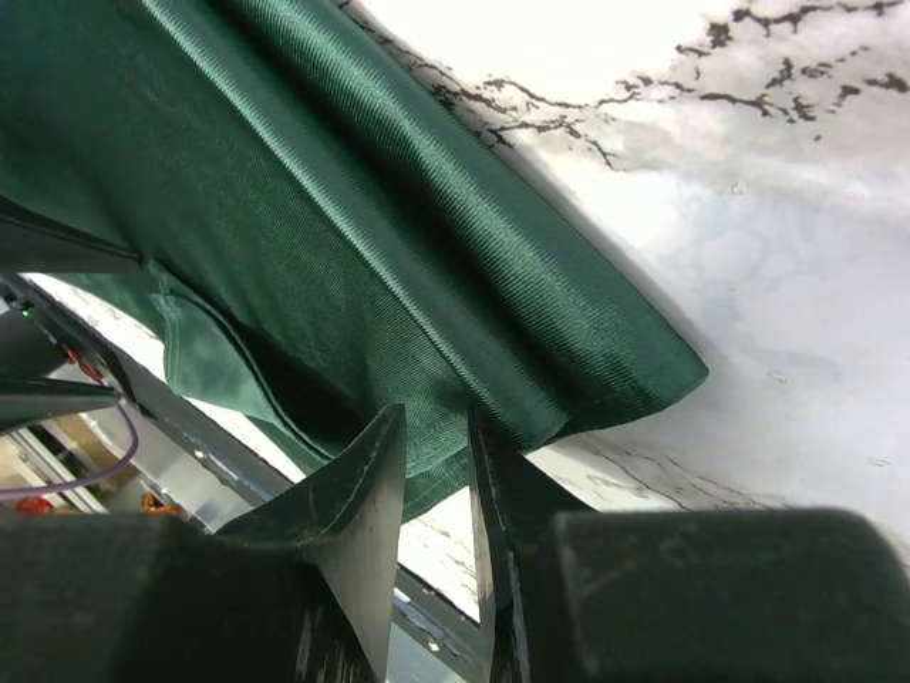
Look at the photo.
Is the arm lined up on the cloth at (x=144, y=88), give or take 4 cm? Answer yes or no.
No
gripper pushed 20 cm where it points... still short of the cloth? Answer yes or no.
No
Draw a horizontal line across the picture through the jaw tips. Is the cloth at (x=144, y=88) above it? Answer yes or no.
Yes
